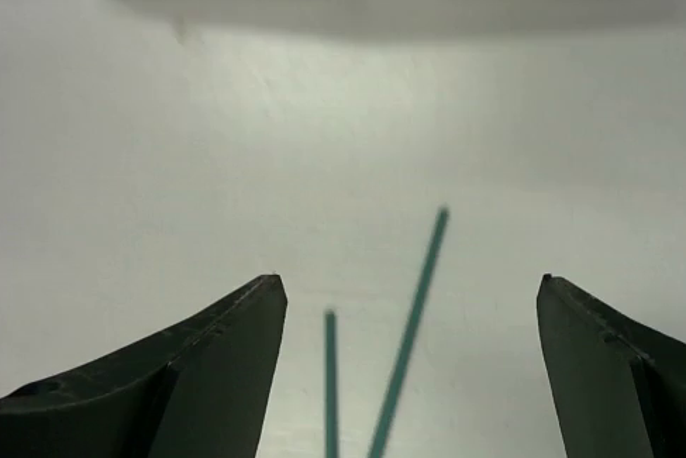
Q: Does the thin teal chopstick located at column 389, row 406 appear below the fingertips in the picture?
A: yes
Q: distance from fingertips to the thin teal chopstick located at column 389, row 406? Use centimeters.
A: about 15.4 centimeters
